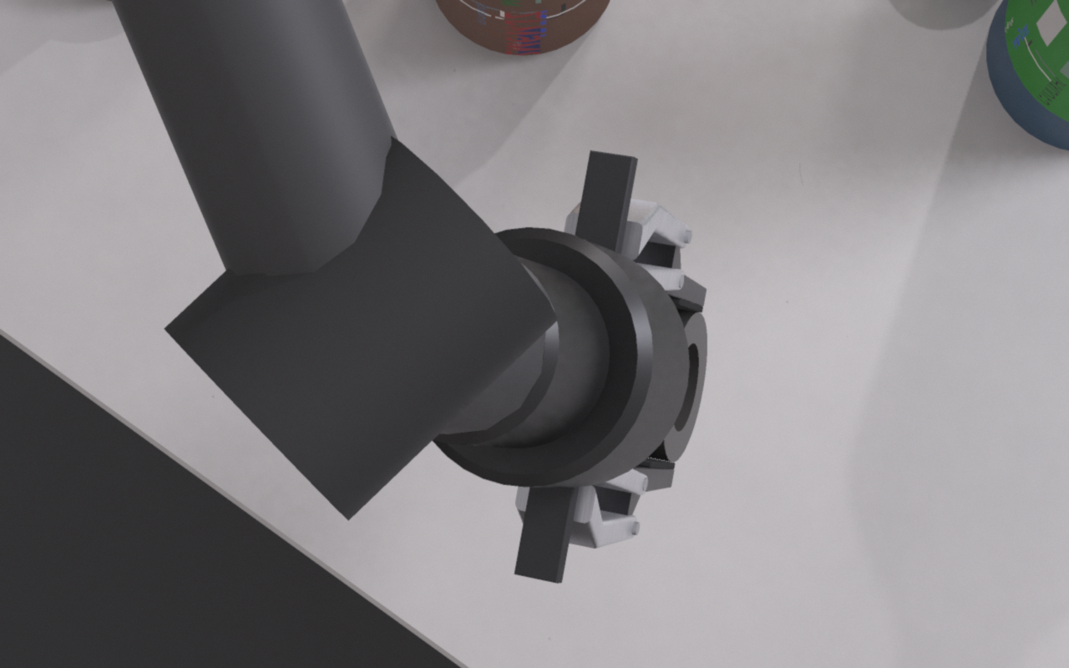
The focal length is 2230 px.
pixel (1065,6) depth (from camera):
0.856m
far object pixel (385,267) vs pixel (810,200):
pixel (810,200)
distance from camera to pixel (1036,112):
0.955m
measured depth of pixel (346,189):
0.492m
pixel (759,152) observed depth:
0.980m
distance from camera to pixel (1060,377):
0.966m
